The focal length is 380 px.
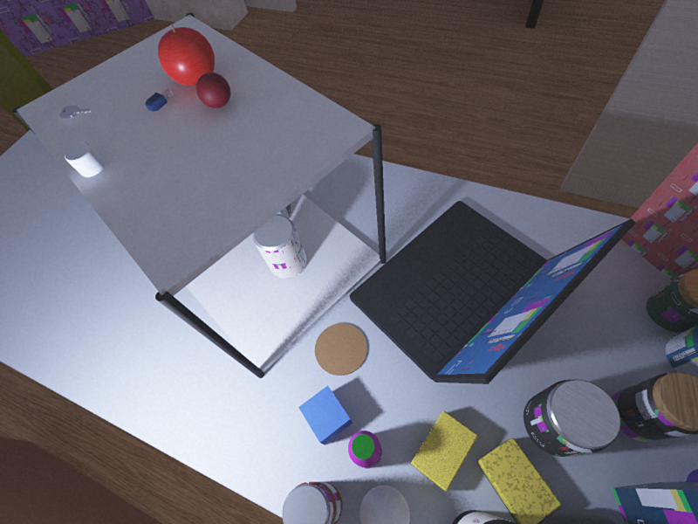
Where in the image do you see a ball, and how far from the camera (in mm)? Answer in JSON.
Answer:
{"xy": [213, 90], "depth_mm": 478}

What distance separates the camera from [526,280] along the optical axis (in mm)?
679

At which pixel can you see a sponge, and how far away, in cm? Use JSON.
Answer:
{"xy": [444, 451], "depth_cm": 54.2}

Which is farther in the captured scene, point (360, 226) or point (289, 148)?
point (360, 226)

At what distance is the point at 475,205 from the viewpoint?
78.5 centimetres

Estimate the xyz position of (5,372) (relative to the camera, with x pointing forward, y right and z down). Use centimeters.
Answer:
(151.6, -136.8, 44.0)

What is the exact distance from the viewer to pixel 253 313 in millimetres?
702

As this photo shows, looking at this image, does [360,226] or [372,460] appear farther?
[360,226]

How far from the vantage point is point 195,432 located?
2.034 feet

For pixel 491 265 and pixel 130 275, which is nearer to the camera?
pixel 491 265

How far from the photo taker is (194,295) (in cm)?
73.4

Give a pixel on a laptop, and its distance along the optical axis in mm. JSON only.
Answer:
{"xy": [472, 293], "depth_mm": 676}

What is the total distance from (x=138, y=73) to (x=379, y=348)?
22.65 inches

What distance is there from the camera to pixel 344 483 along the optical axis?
1.846 feet

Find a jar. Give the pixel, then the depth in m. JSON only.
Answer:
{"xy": [660, 407], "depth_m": 0.466}

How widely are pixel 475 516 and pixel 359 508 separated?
16.9 cm

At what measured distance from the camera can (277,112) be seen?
49.5 cm

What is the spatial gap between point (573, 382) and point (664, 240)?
0.337 metres

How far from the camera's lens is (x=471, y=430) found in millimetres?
580

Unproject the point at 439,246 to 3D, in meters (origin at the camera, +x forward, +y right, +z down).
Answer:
(0.732, 0.174, -0.029)

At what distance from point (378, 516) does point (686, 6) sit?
1.416 m
